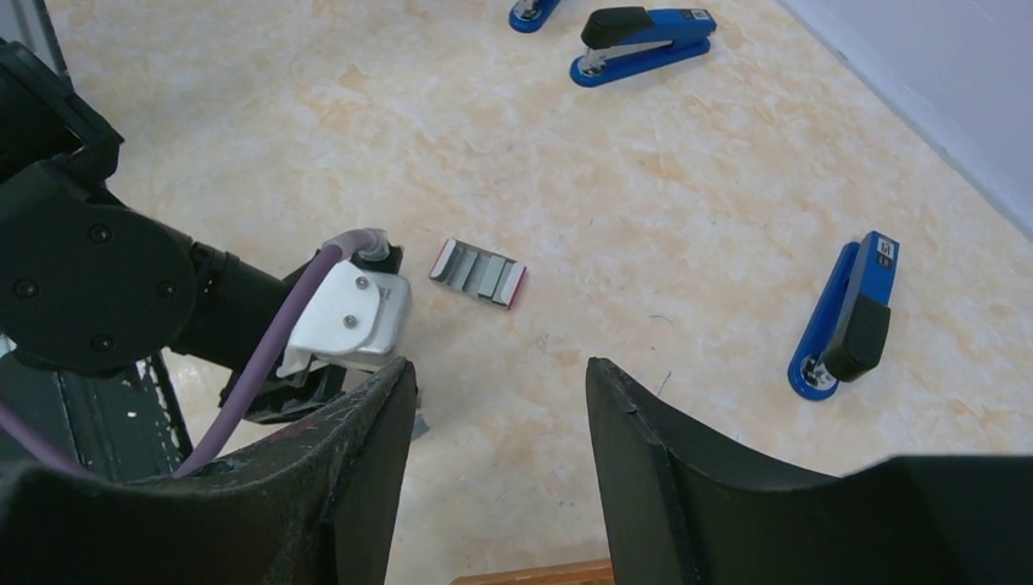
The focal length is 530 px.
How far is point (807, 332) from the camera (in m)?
0.427
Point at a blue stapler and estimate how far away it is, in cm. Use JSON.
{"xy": [837, 354], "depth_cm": 36.6}
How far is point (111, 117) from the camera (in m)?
0.497
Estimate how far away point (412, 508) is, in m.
0.371
